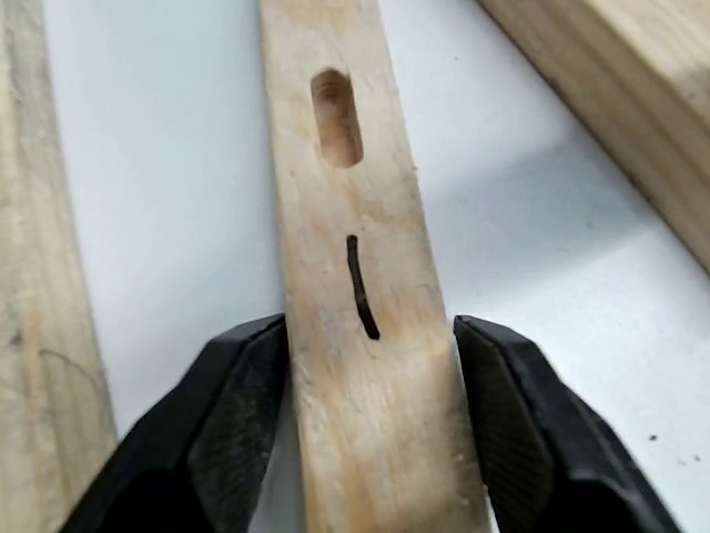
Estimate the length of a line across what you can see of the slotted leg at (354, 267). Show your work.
Actual span ≈ 3.9 cm
Opposite edges: (283, 275), (432, 259)
Span in the image = √((432 - 283)² + (275 - 259)²) = 150 px
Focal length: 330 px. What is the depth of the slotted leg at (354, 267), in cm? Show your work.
Distance = focal length × actual span / span in the image = 330 × 3.9 / 150 = 8.6 cm
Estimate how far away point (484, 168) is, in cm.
11.6
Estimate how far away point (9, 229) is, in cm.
8.7
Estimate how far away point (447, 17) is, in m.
0.14
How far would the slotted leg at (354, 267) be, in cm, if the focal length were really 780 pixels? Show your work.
Distance = focal length × actual span / span in the image = 780 × 3.9 / 150 = 20.3 cm
